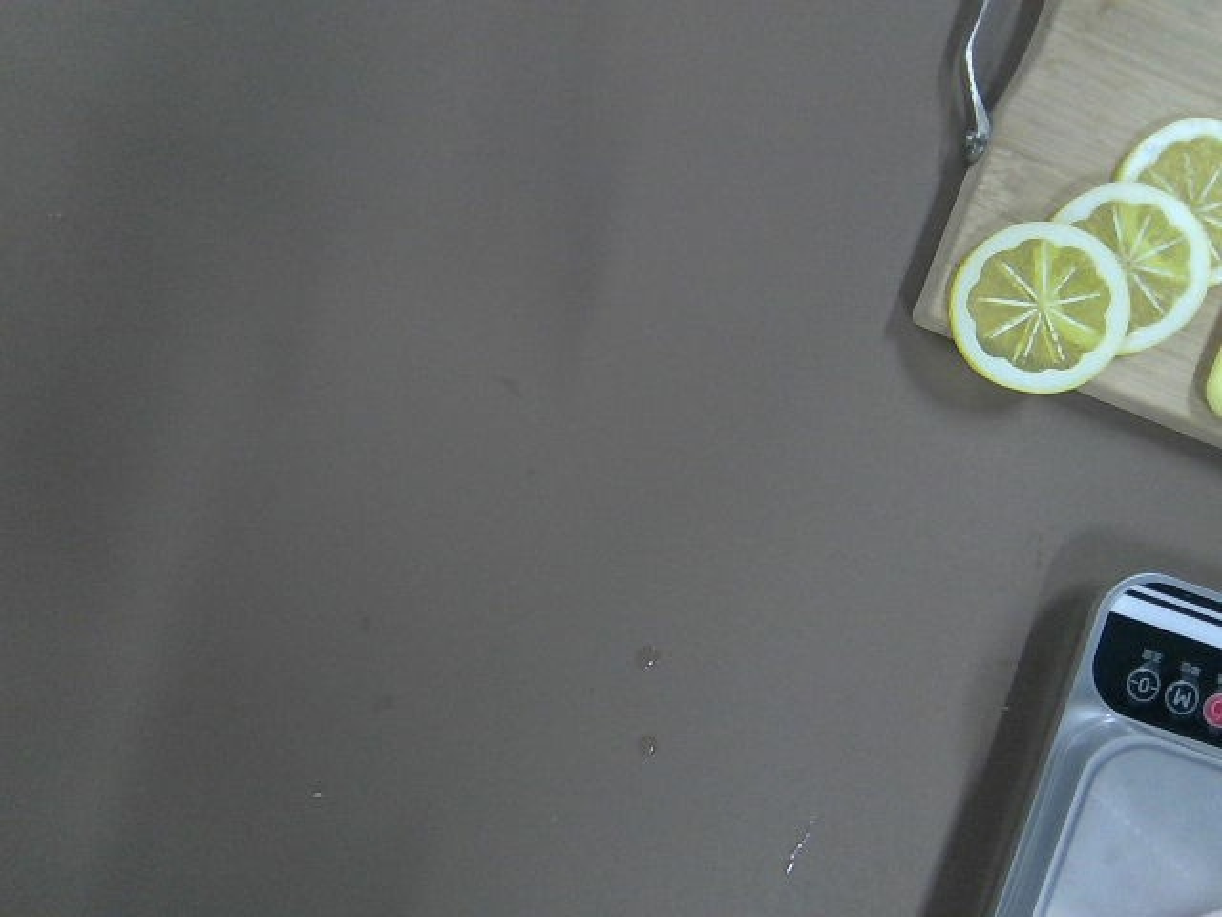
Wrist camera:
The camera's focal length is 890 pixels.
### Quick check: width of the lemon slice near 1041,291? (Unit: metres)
I'd say 0.059 m.

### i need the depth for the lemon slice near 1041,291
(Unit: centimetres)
That's 30.3 cm.

